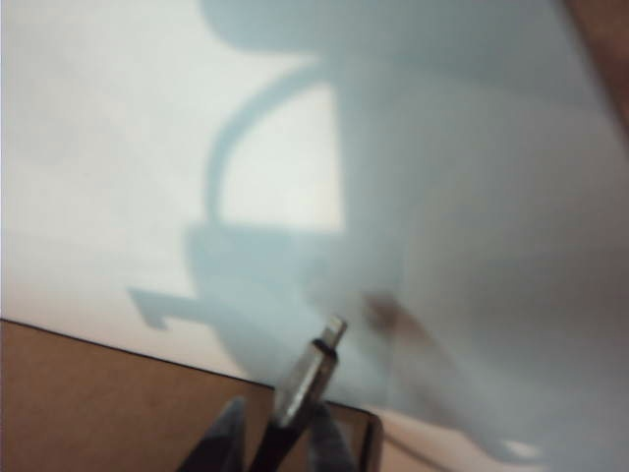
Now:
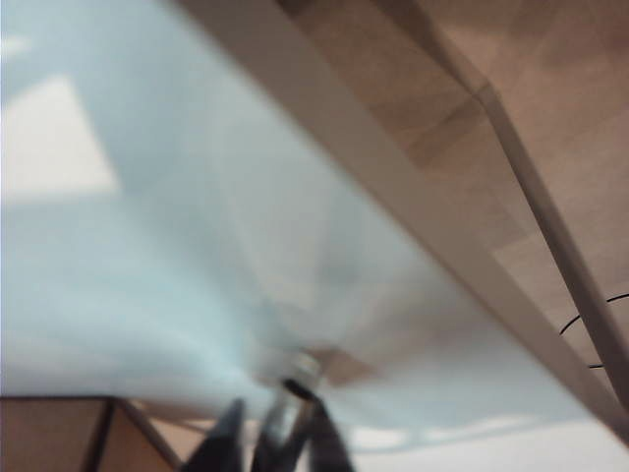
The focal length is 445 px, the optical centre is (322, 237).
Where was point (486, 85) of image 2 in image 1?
out of view
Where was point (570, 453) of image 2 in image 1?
out of view
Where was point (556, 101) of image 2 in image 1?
out of view
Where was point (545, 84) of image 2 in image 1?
out of view
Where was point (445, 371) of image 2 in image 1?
out of view
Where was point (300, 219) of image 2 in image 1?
out of view
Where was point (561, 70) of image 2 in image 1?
out of view
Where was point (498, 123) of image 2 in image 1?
out of view
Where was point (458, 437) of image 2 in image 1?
out of view
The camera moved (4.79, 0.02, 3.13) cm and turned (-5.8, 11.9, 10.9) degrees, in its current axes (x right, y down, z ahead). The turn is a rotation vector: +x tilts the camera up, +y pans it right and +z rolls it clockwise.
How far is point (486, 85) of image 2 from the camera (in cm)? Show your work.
Match in image 1: out of view, so can't triangulate
Depth by eye ≈ 90.1 cm
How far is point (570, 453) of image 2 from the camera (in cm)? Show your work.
Match in image 1: out of view, so can't triangulate
Depth by eye ≈ 15.2 cm
